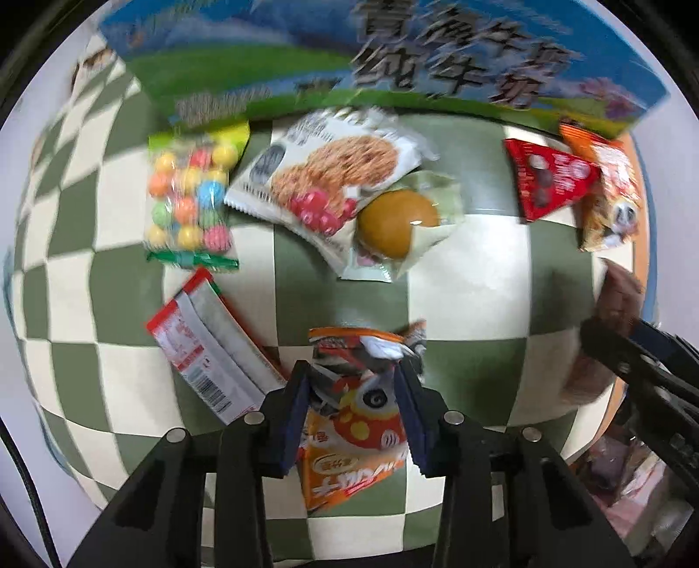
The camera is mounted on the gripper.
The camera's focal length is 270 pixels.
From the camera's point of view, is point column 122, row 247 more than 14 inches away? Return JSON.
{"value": false}
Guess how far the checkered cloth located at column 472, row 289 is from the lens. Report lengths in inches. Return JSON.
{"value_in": 6.3}
